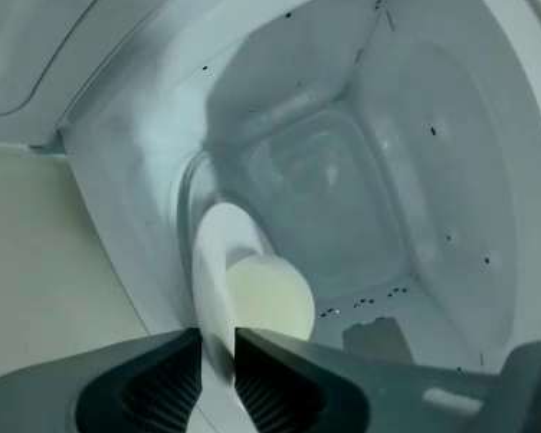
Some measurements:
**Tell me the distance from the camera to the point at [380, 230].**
Around 325 mm.

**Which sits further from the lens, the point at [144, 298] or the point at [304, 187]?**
I think the point at [304, 187].

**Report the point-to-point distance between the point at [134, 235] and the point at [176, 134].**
Somewhere around 91 mm.

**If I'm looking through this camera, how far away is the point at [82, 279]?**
Depth: 89 mm.

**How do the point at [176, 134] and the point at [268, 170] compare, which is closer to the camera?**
Going with the point at [176, 134].

